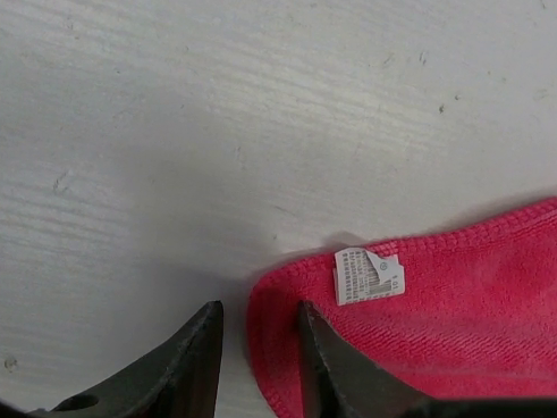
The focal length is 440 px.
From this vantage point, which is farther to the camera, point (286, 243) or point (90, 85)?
point (286, 243)

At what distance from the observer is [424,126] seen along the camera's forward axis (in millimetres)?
151

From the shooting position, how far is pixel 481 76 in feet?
0.496

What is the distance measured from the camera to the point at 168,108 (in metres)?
0.133

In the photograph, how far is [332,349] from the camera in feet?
0.323

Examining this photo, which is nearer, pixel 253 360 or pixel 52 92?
pixel 52 92

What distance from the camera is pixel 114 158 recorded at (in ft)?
0.434

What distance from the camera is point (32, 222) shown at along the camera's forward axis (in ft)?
0.430

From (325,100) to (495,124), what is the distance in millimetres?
63

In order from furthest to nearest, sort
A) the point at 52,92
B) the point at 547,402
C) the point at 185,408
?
the point at 52,92 → the point at 185,408 → the point at 547,402

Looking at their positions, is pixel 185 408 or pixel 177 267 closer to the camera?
pixel 185 408

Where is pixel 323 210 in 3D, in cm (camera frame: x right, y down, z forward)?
(1.5, 0.1, 14.9)

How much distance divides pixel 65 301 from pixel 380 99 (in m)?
0.119

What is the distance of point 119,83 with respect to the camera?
129mm

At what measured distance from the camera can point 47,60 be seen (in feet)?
0.407

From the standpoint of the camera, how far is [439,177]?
15.5cm

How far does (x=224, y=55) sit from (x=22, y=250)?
0.084m

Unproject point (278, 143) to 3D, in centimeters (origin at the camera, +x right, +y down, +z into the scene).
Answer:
(0.0, -2.0, 14.1)

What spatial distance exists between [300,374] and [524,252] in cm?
9.5

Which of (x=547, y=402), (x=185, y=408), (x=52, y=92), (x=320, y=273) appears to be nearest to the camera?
(x=547, y=402)

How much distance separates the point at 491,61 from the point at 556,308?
0.099 m

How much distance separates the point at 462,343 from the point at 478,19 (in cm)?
11.4

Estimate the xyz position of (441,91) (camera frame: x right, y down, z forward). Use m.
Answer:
(0.055, -0.039, 0.149)
